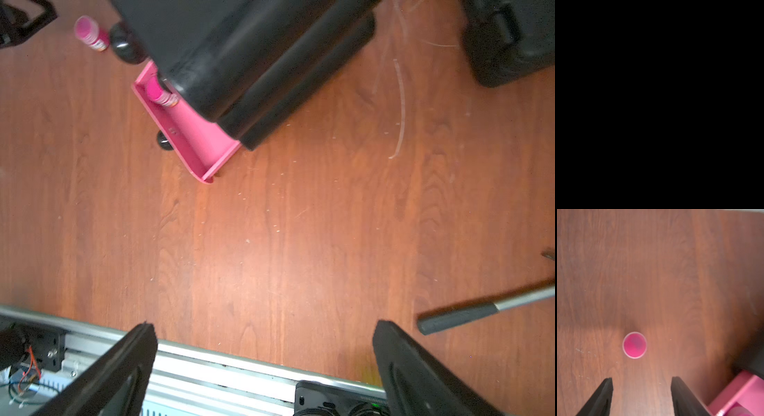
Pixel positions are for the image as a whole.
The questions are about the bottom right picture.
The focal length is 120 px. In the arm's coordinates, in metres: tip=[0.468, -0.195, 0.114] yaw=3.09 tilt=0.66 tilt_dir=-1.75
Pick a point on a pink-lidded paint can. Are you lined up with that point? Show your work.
Pink-lidded paint can: at (634, 345)
Going straight down, the gripper lands at: (638, 358)
Gap right in the picture ≈ -0.006 m
Gap up in the picture ≈ 0.021 m
Picture right, in the arm's axes = (cos(yaw), sin(yaw)) = (cos(3.09), sin(3.09)) = (-0.999, 0.052)
Picture up, in the arm's axes = (-sin(yaw), cos(yaw)) = (-0.052, -0.999)
Move = gap right * picture right + gap up * picture up = -0.006 * (-0.999, 0.052) + 0.021 * (-0.052, -0.999) = (0.005, -0.021) m
Goal = tip + move = (0.468, -0.195) + (0.005, -0.021) = (0.473, -0.216) m
Length of the move = sqrt(0.005^2 + (-0.021)^2) = 0.022 m
Lined up (within 0.02 m)? 0.022 >= 0.02, so no
